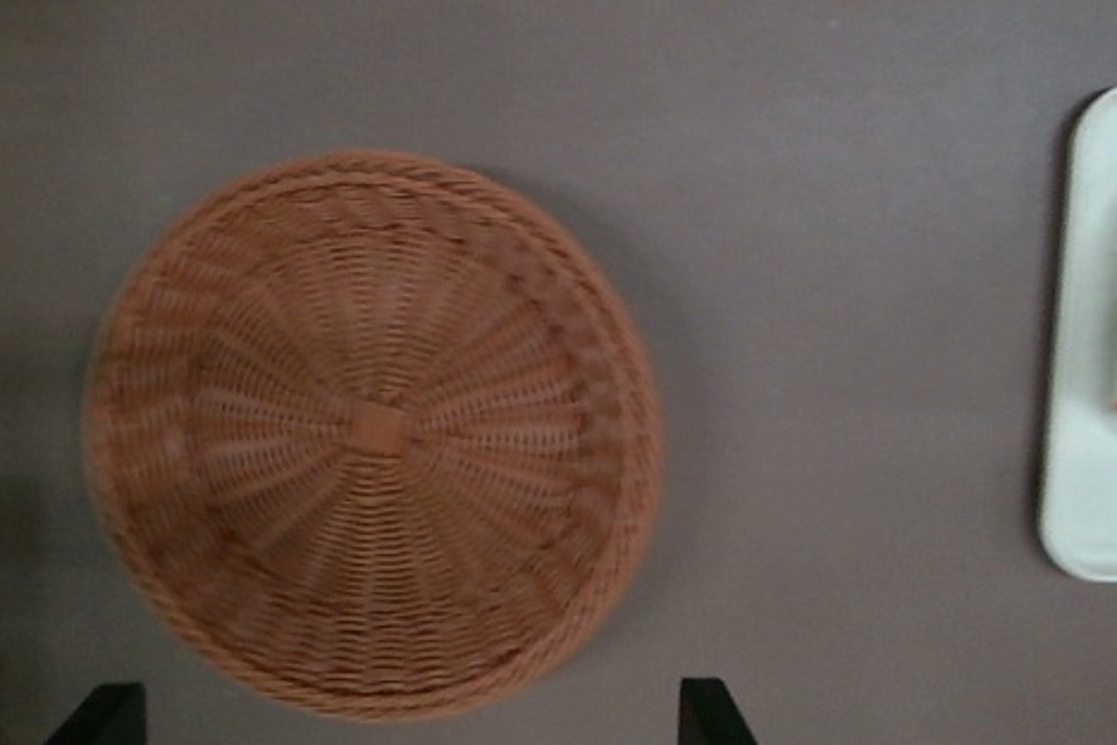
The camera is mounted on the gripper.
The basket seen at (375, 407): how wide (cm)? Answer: 29.1 cm
